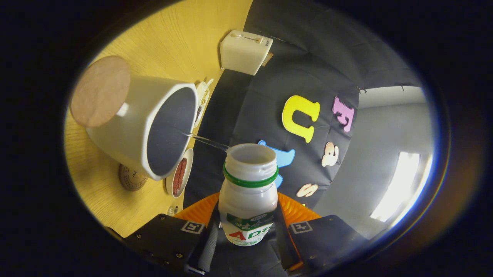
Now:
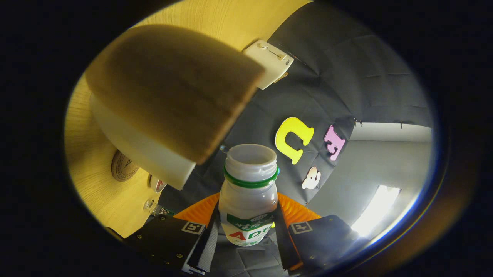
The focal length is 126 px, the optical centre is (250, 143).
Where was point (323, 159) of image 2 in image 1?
[337, 132]
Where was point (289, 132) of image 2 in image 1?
[295, 111]
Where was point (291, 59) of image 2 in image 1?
[270, 40]
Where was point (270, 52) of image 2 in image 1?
[247, 39]
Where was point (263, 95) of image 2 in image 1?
[258, 80]
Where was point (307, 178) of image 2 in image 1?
[325, 154]
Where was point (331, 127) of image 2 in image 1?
[336, 98]
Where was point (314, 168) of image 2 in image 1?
[330, 143]
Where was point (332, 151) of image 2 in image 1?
[344, 122]
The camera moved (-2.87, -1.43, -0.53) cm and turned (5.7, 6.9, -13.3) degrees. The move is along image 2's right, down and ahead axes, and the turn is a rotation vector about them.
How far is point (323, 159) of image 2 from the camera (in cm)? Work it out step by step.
Match in image 1: (337, 132)
Lens distortion: too large to triangulate
Estimated depth ≈ 114.1 cm
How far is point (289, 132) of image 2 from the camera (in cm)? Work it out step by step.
Match in image 1: (295, 111)
Lens distortion: too large to triangulate
Estimated depth ≈ 94.7 cm
